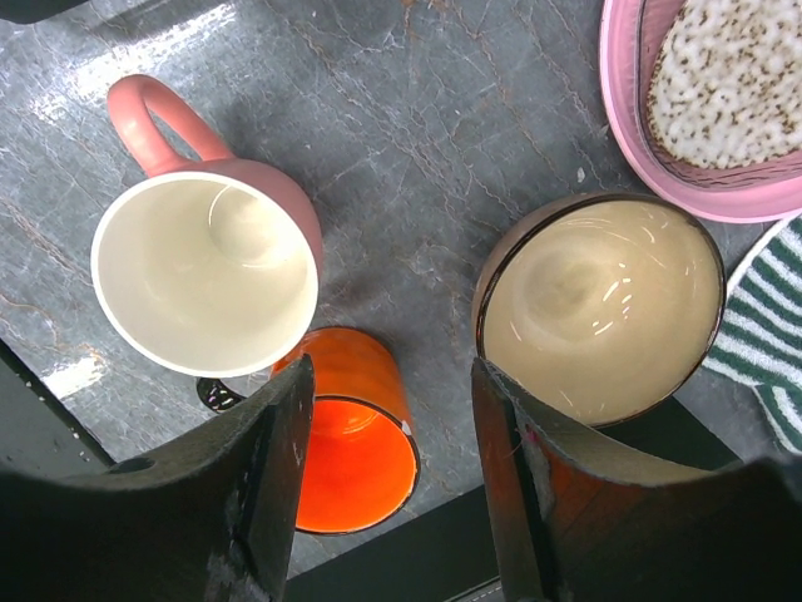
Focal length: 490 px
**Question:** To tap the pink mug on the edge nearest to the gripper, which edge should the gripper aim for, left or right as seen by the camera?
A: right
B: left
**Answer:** A

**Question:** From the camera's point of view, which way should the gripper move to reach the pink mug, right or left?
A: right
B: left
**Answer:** B

